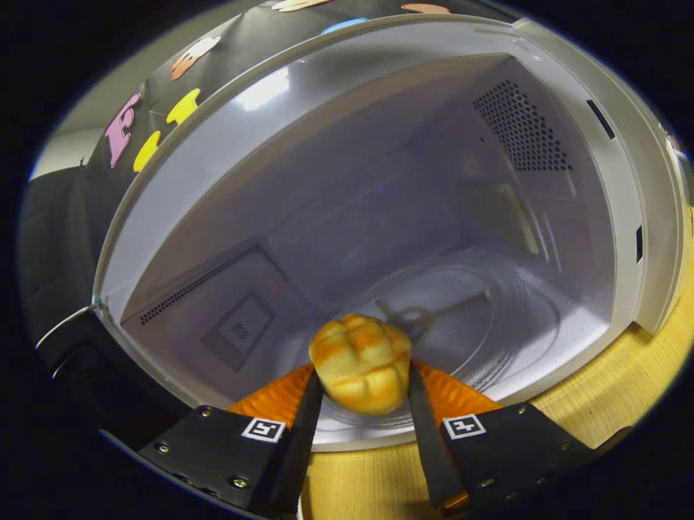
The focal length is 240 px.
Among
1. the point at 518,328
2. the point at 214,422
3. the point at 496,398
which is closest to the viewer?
the point at 214,422

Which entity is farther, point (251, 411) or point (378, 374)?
point (378, 374)

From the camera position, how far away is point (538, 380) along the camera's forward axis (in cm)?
7.5

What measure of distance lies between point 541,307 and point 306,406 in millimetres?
153

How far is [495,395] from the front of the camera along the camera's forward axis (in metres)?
0.08

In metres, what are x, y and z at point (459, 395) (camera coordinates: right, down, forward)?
(0.050, 0.070, 0.082)

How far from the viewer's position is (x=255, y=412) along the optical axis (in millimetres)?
74

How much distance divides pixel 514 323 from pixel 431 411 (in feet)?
0.30

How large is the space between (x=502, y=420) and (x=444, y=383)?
0.152 feet

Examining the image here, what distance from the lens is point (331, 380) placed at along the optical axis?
0.11 meters

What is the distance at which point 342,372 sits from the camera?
11.1 centimetres

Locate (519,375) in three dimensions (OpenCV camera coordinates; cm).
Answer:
(8.9, 6.9, 8.5)

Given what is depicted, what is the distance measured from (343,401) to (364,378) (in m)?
0.02

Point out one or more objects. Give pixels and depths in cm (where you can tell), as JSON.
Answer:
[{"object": "white microwave", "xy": [656, 238]}, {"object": "golden bread roll", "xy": [361, 362], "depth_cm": 11.2}, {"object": "dark open door", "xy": [75, 338]}, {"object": "perforated vent", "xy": [521, 128]}, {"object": "light wooden table", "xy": [620, 396]}]

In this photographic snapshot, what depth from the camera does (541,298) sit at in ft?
0.39

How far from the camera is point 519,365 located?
0.09m

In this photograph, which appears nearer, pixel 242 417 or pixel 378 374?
pixel 242 417

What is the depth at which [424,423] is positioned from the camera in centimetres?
6.7
